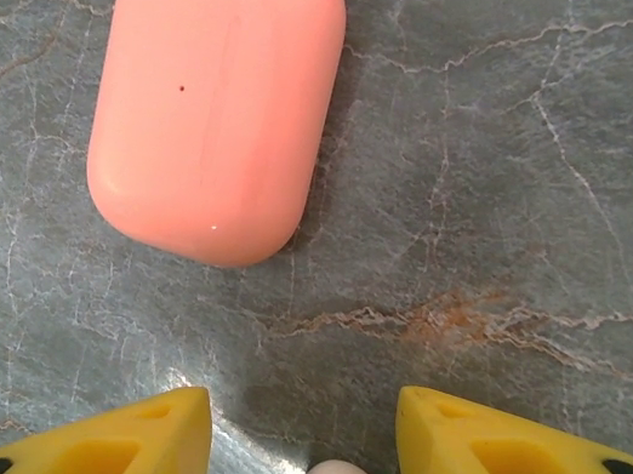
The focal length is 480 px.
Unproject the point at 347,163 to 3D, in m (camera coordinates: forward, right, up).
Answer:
(0.095, 0.006, 0.015)

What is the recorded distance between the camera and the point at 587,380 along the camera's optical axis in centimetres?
8.6

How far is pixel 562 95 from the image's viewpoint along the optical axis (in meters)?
0.08

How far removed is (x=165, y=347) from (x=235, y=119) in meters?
0.06

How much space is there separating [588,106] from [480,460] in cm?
6.2

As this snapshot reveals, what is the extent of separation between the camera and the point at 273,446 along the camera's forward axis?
0.336ft

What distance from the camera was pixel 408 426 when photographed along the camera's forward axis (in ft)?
0.28

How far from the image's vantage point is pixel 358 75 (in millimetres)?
93

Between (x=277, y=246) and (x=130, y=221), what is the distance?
0.03 metres

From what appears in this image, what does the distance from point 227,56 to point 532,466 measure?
8.0cm

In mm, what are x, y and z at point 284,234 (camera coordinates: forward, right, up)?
(87, -6, 0)

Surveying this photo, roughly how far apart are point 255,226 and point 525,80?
5.5 centimetres

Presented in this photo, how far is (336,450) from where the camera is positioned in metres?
0.10

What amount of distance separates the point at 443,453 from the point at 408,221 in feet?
0.14

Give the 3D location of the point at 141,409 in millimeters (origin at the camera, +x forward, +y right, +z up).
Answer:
(78, -29, -29)

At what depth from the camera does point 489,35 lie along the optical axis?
0.09 meters

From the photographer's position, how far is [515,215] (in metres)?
0.09

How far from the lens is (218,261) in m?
0.09
